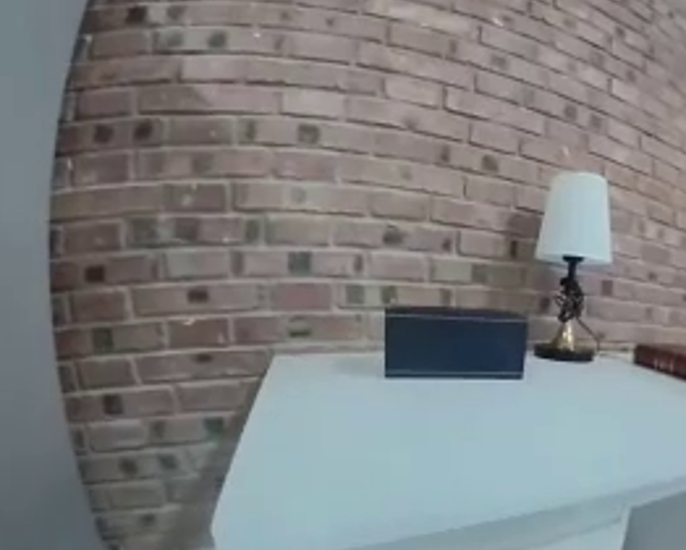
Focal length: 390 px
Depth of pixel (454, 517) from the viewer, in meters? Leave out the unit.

0.185

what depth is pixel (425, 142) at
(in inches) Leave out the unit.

32.2

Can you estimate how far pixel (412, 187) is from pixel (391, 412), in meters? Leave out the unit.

0.535

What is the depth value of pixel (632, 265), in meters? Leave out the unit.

0.882

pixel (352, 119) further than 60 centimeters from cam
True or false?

True.

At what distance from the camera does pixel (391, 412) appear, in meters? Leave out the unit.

0.384

